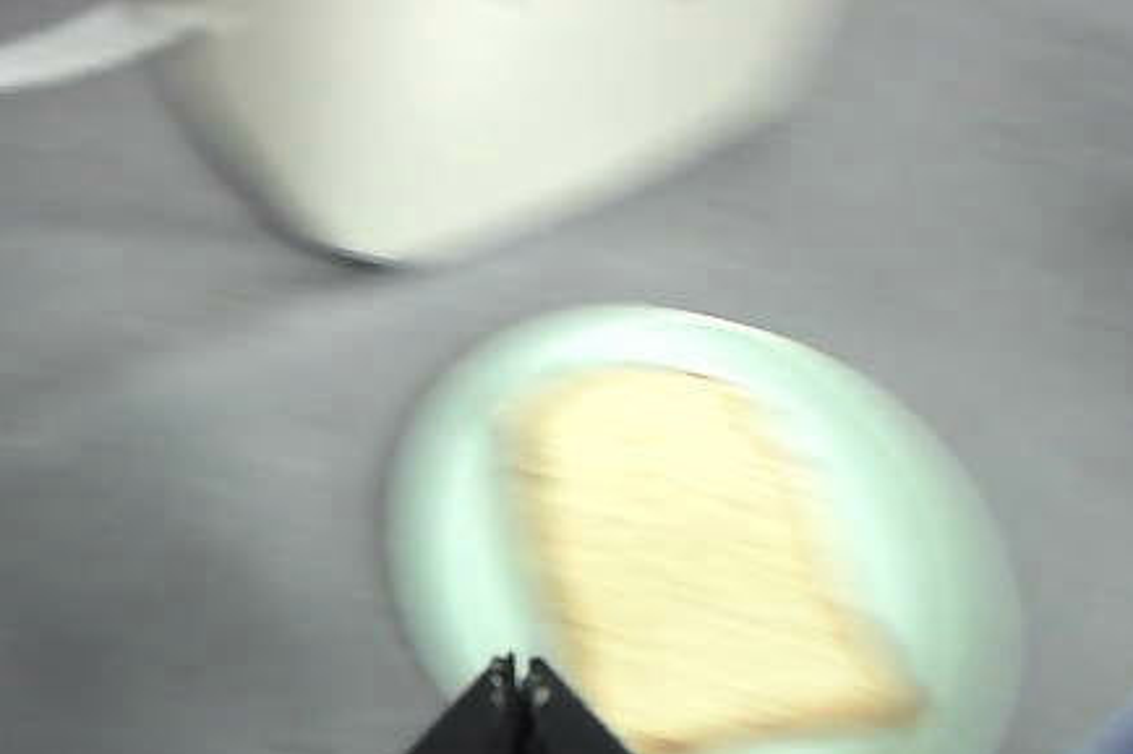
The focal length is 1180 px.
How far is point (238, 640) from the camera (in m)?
0.40
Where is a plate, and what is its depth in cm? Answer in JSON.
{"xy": [917, 538], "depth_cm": 44.2}
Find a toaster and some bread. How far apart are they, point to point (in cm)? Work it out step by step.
Toaster: at (499, 14), depth ≈ 36.0 cm
Bread: at (695, 575), depth ≈ 41.9 cm
Gap across the image ≈ 18.9 cm
Depth gap = 41.9 - 36.0 = 5.9 cm
Distance = √(gap across the image² + depth gap²) = √(18.9² + 5.9²) = 19.8 cm
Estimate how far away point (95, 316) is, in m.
0.45
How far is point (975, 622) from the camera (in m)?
0.43
